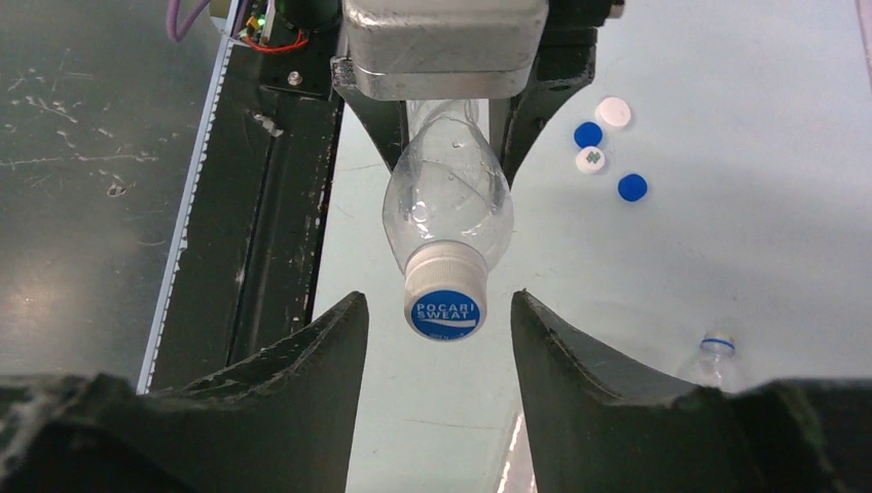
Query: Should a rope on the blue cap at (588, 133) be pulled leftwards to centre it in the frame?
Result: Yes.
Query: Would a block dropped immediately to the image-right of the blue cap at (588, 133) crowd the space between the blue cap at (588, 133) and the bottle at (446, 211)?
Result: No.
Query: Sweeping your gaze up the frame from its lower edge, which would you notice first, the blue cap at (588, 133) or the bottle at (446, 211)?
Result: The bottle.
